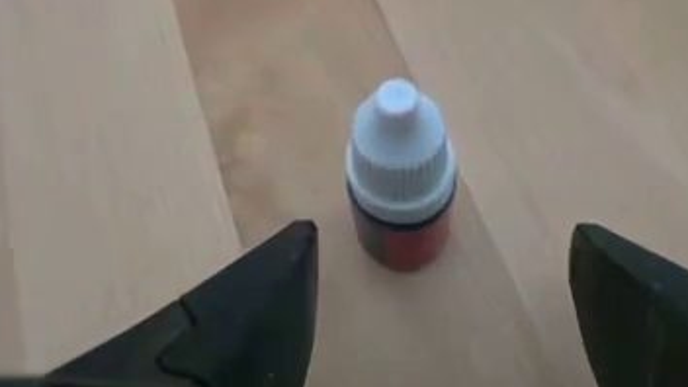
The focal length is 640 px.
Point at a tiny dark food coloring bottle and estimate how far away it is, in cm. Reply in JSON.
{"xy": [399, 153], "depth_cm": 9.4}
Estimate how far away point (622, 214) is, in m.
0.128
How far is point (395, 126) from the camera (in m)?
0.092
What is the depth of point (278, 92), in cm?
14.6
